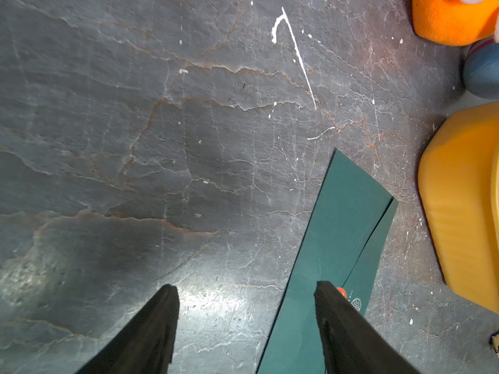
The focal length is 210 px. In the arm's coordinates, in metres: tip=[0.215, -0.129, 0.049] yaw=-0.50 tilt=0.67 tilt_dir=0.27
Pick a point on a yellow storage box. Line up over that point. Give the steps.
Yellow storage box: pixel (460, 162)
Spot straight below the gripper: (215, 264)
Gap right in the image ≈ 0.226 m
Gap up in the image ≈ 0.061 m
Image right, in the arm's axes = (cos(yaw), sin(yaw)) = (cos(-0.50), sin(-0.50)) = (0.878, -0.479)
Image up, in the arm's axes = (-sin(yaw), cos(yaw)) = (0.479, 0.878)
Move = gap right × image right + gap up × image up = 0.226 × (0.878, -0.479) + 0.061 × (0.479, 0.878) = (0.228, -0.055) m
Target = tip + move = (0.215, -0.129) + (0.228, -0.055) = (0.443, -0.184) m
Distance to move = √(0.228² + (-0.055)²) = 0.235 m
Lined up before the move (within 0.02 m)? 0.235 ≥ 0.02, so no
